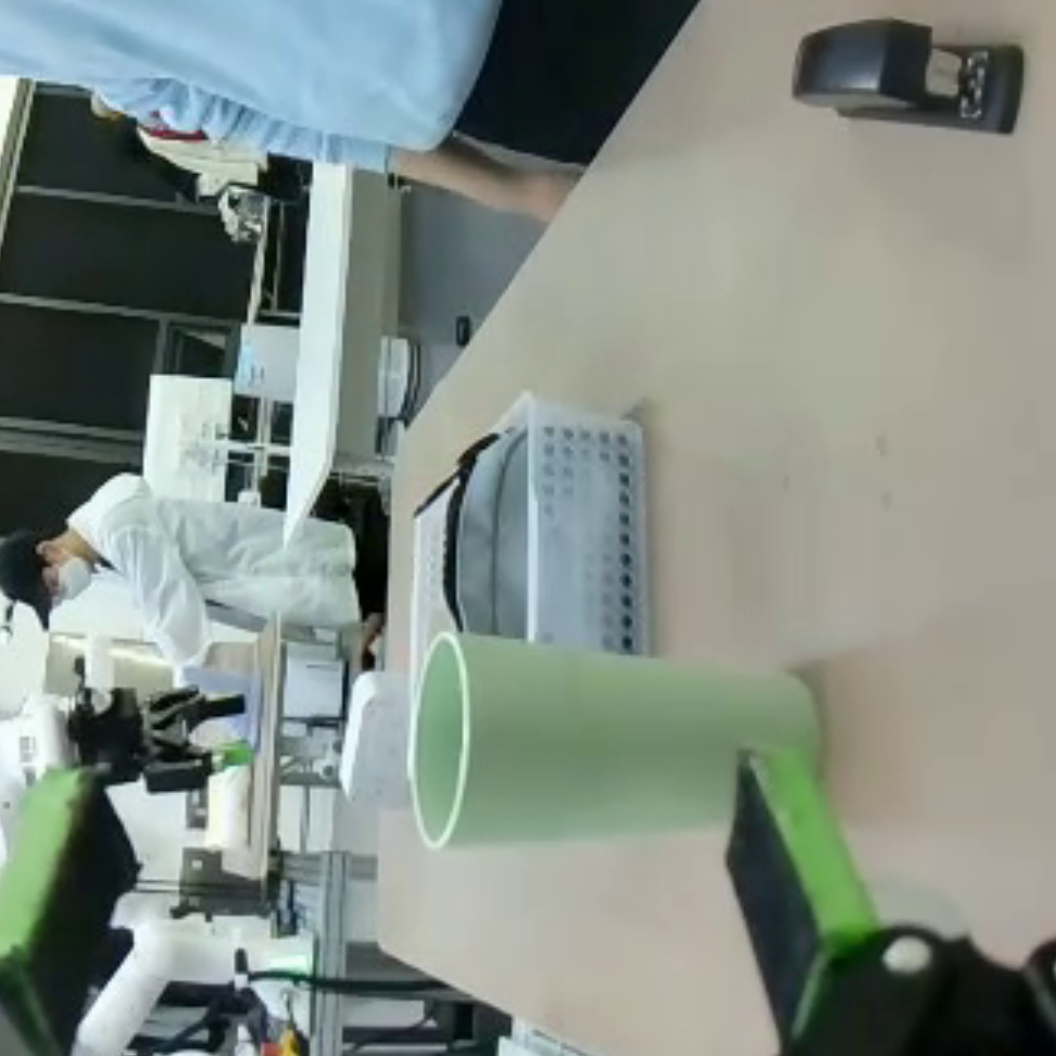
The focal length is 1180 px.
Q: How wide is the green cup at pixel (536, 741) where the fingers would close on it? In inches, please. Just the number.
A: 2.8
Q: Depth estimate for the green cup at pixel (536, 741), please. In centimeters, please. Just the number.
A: 42.4
